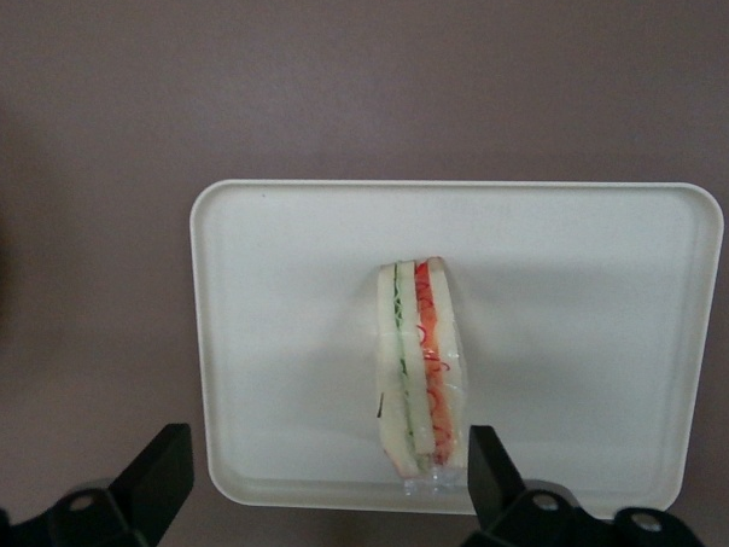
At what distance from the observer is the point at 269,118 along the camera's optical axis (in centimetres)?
33.7

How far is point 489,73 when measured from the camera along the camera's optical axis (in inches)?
12.60

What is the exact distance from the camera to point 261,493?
393mm

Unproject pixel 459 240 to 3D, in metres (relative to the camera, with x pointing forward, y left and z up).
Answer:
(0.343, -0.070, 0.024)

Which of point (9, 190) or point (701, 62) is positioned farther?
point (9, 190)

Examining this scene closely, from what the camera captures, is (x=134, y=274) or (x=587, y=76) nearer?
(x=587, y=76)

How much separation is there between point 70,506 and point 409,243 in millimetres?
273

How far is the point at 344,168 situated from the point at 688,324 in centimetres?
27.9

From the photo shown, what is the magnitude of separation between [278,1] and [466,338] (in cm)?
27.5

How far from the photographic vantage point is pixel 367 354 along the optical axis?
0.365 metres

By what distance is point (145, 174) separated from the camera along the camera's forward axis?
0.351 meters

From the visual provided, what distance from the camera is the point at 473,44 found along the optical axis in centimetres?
31.7

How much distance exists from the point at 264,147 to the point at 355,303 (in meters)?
0.133

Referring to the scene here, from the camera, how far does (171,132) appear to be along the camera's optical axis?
344mm

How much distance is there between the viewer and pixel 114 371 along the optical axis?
0.385m

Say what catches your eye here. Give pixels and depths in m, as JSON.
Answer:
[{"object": "sandwich", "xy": [425, 364], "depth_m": 0.298}]

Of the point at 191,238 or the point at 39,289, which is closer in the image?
the point at 191,238

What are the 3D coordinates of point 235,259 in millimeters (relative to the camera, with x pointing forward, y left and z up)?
(358, 98, 11)
